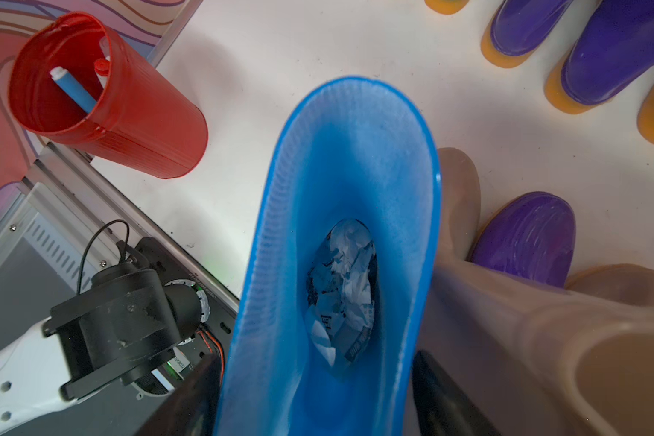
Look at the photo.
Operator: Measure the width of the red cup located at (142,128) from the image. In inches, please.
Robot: 3.9 in, roughly.
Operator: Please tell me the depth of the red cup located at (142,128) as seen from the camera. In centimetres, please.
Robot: Around 28.0 cm.
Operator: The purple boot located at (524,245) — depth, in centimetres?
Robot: The purple boot located at (524,245) sits about 26.7 cm away.
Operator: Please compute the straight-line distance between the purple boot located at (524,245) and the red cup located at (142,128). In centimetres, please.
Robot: Roughly 37.8 cm.
